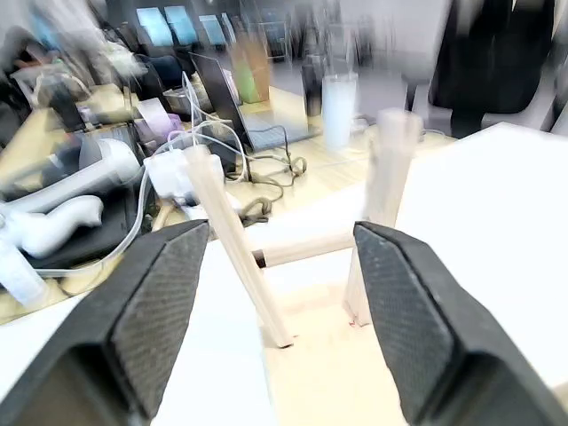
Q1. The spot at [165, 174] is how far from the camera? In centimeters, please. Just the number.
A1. 52.0

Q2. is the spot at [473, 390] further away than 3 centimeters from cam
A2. yes

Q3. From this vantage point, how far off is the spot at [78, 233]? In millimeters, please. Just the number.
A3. 484

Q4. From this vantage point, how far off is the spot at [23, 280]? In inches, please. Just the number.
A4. 14.7

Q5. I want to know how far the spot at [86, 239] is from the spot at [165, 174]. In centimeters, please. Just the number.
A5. 17.6

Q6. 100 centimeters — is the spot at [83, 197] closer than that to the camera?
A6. yes

